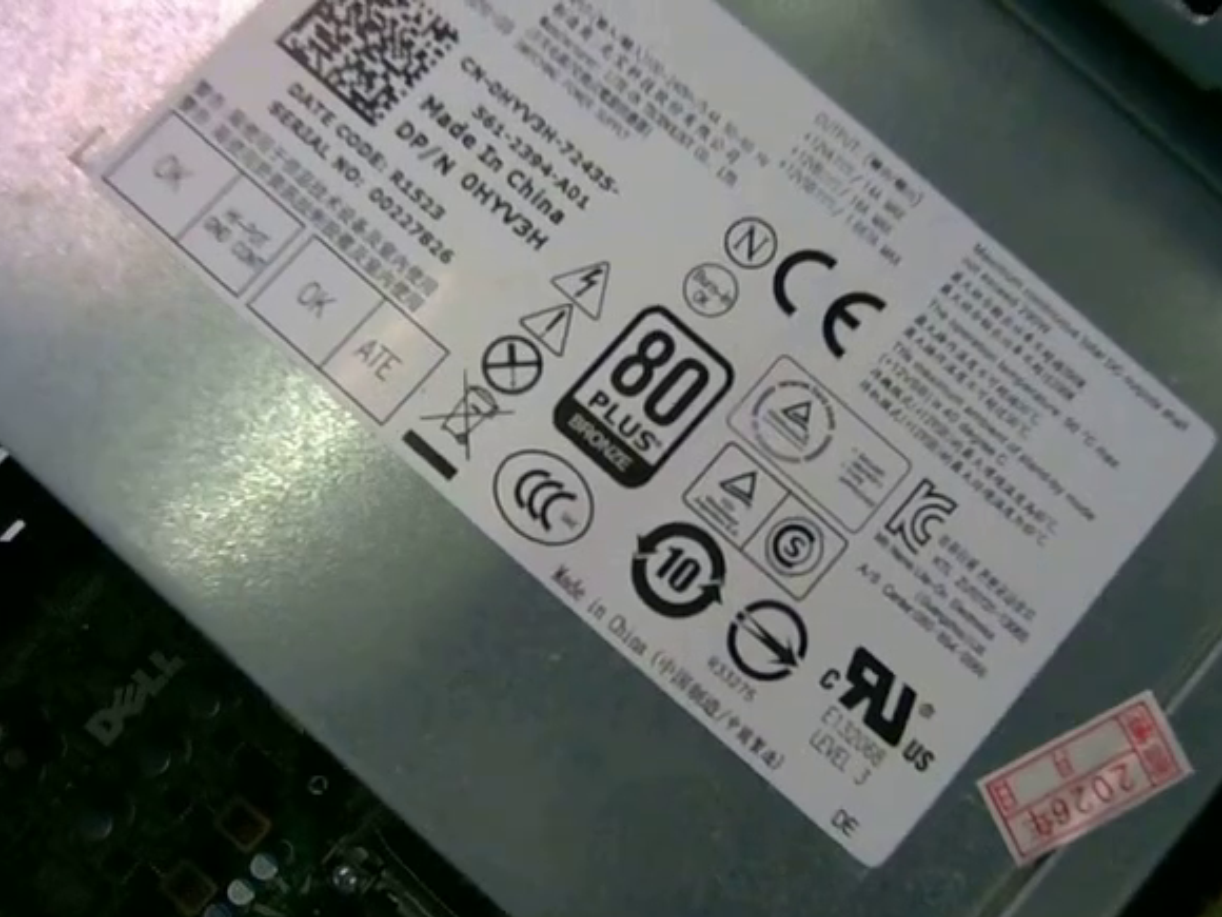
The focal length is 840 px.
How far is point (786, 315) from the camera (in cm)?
6.4
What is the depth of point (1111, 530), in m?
0.063
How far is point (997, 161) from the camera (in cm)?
6.6
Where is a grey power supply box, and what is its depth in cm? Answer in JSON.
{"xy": [694, 422], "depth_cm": 6.3}
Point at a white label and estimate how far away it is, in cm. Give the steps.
Location: (812, 452)
Edges: (481, 527), (840, 110)
Apparent size = √((840 − 481)² + (527 − 110)²) = 550 px
Actual size ≈ 4.3 cm
Depth = focal length × actual size / apparent size = 840 × 4.3 / 550 = 6.6 cm
